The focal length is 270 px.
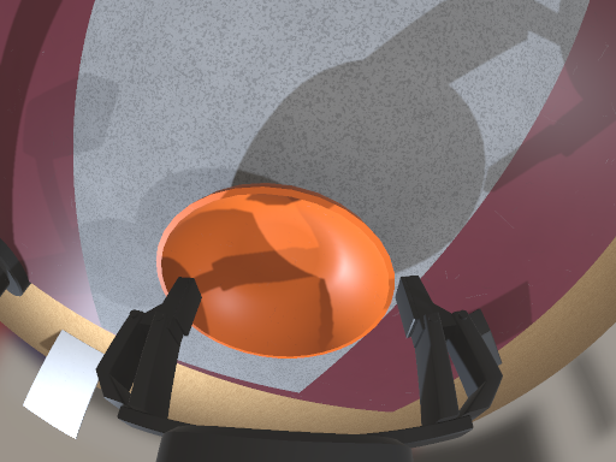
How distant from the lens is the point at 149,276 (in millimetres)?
188

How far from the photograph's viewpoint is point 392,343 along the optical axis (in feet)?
0.756

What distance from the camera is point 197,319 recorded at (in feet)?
0.524

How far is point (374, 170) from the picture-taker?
0.137 m

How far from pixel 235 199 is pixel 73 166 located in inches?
4.98

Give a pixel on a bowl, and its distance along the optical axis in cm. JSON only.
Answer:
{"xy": [278, 270], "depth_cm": 17.3}

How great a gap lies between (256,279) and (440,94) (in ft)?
0.512

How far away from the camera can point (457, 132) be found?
122mm

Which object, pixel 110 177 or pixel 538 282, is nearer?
pixel 110 177

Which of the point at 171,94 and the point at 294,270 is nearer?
the point at 171,94

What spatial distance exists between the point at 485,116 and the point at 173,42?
0.163 metres

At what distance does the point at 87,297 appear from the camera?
215 mm

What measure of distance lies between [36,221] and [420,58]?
315 mm

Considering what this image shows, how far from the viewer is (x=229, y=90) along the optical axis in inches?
4.52

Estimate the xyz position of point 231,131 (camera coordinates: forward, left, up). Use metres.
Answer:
(0.127, 0.038, 0.050)

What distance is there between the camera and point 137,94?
0.369 ft

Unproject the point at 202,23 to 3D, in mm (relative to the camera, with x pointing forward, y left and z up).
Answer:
(95, 49, 97)

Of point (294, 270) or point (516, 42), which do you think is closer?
point (516, 42)
